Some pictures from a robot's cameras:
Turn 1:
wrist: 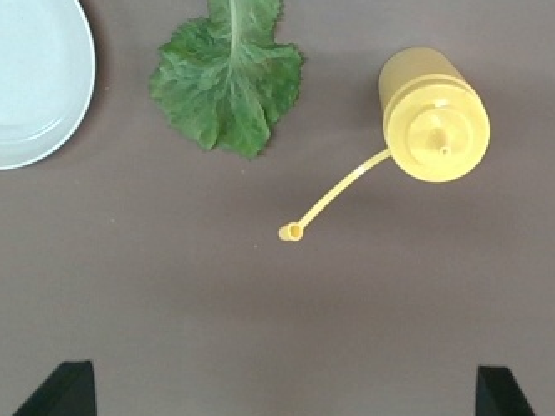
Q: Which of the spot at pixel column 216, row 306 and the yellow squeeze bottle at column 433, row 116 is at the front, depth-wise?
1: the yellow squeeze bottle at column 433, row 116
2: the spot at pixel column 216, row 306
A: 1
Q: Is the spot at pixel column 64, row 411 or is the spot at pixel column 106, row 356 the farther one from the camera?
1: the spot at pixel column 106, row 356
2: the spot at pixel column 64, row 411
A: 1
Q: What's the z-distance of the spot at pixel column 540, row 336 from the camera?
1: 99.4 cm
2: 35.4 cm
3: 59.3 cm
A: 3
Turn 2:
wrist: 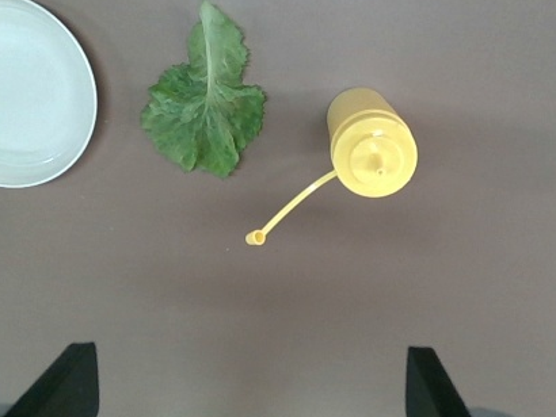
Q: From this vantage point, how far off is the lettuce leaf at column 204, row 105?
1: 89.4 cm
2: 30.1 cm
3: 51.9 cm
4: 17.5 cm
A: 3
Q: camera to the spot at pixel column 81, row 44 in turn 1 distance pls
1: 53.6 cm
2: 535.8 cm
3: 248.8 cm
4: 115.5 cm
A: 1
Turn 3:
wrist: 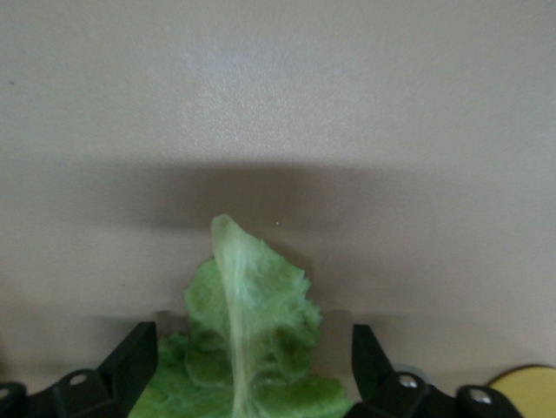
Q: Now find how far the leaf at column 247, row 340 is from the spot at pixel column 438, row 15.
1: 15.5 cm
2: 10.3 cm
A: 1
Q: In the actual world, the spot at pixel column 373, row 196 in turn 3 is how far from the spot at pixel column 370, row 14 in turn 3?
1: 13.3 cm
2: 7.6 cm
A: 2
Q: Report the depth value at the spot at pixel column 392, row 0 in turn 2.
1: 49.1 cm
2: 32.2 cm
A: 1
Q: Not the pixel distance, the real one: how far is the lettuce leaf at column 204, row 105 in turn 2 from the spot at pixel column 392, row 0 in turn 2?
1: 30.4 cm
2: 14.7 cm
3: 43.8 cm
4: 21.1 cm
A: 4
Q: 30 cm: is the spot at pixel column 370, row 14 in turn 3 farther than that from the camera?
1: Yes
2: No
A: 2
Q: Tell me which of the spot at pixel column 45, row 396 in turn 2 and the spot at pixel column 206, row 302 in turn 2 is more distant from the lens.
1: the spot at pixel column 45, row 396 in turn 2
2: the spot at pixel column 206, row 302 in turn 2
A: 2
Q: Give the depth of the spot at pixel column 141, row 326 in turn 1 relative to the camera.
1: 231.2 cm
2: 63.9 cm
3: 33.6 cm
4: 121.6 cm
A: 2
